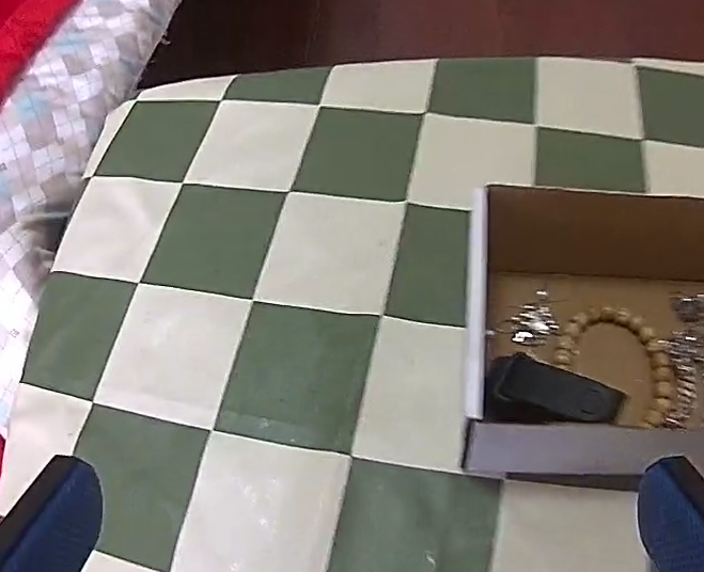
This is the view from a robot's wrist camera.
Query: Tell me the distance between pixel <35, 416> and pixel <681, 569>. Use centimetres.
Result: 35.2 cm
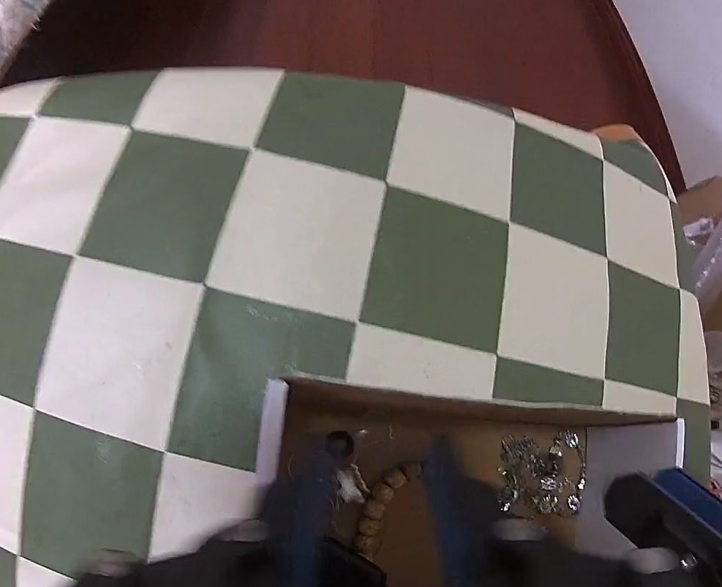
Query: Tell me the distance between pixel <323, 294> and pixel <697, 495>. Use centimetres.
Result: 19.0 cm
